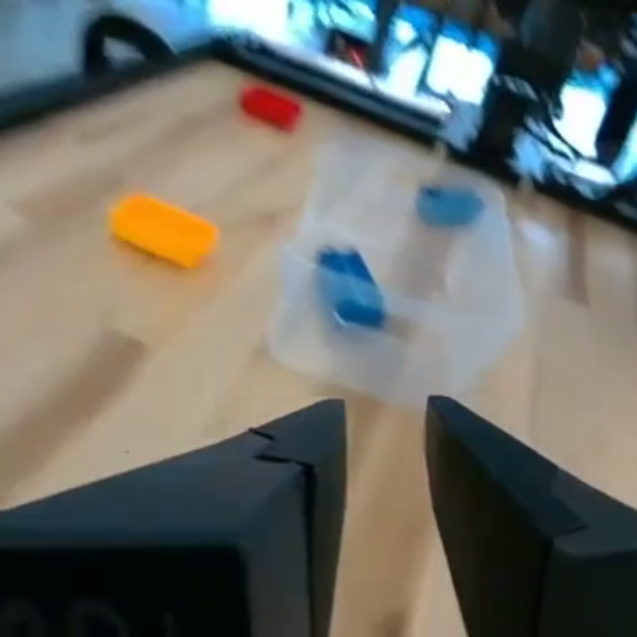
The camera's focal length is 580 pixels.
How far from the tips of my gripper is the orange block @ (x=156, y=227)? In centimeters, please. That's about 31.9 centimeters.
